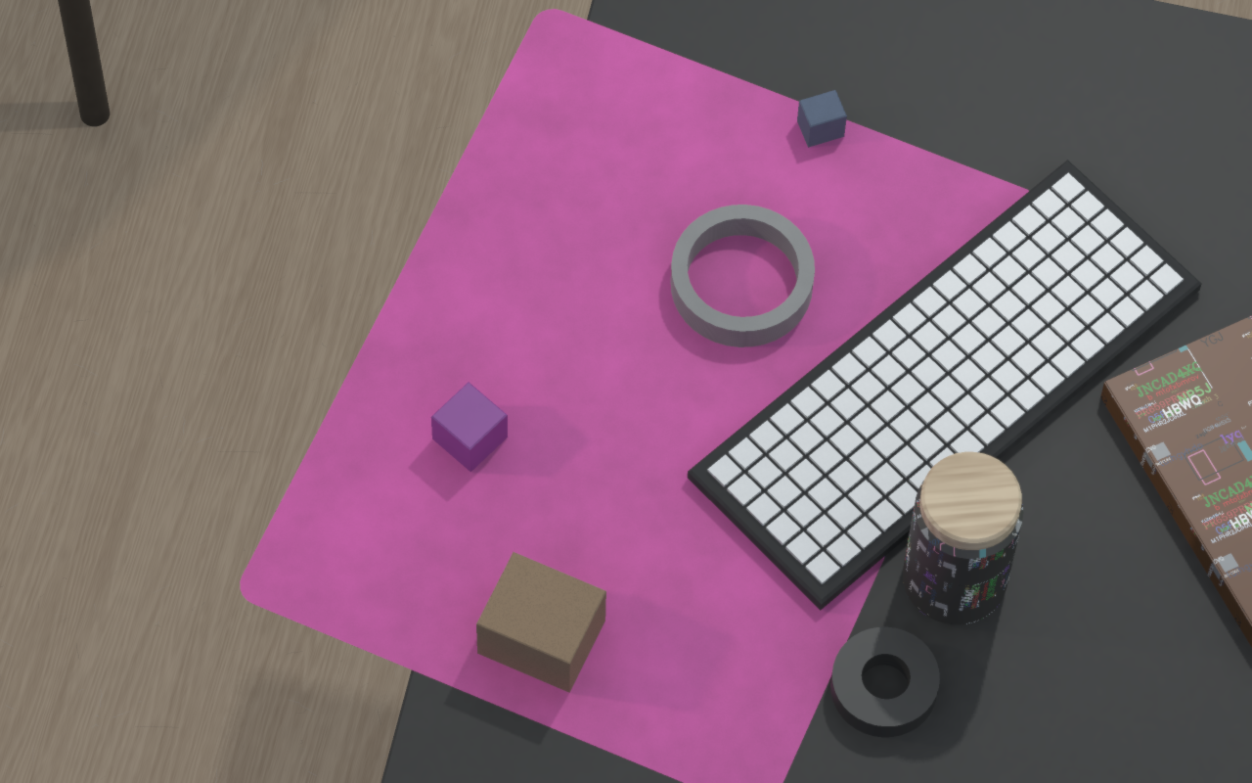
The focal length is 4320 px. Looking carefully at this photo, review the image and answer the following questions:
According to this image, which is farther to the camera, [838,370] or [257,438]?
[257,438]

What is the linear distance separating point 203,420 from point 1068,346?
119.4 centimetres

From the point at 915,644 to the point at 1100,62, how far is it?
47.7 centimetres

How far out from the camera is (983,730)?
2817mm

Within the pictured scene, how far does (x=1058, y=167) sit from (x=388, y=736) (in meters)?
1.03

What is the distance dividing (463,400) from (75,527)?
1055 millimetres

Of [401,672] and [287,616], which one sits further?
[401,672]

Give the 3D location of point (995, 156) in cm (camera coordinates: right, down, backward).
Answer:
(25.7, -16.4, -300.8)

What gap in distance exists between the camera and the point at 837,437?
289.0cm

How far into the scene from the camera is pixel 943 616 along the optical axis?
111.58 inches

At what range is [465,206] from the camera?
298.4cm

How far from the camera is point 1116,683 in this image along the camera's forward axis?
9.294ft

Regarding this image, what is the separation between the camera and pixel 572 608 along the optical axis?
2.80 metres

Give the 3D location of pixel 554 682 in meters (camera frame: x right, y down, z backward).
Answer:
(-0.047, 0.190, -2.819)

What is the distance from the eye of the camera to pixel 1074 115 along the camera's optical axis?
302.4cm

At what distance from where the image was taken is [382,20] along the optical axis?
4093 mm
